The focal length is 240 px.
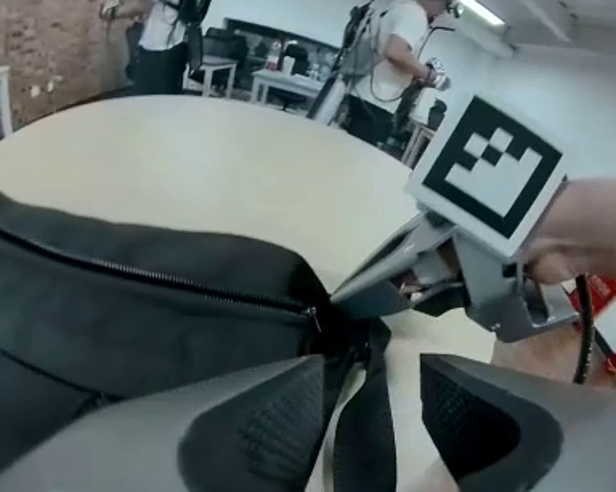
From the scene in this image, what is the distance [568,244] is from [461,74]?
4.816 m

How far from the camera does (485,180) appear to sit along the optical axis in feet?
0.316

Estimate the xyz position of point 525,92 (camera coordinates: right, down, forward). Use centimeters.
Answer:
(297.2, -229.7, 218.1)

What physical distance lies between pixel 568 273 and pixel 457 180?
0.101 metres

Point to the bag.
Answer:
(85, 316)

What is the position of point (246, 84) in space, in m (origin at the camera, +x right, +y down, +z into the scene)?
(-1.199, -2.778, 3.842)

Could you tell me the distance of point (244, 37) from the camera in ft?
10.632

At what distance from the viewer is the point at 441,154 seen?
0.104 metres

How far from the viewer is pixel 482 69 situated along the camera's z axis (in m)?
2.867

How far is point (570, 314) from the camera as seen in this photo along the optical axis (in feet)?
0.343

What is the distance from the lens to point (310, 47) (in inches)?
132.43

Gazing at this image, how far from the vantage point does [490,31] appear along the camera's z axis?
222.5cm

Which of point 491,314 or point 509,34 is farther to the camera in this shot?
point 509,34

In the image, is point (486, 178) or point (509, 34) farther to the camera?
point (509, 34)

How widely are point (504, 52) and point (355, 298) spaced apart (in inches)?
192.10

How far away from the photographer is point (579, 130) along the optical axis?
147.6 cm

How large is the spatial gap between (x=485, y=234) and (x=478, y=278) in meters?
0.031

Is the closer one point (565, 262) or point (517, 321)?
point (565, 262)
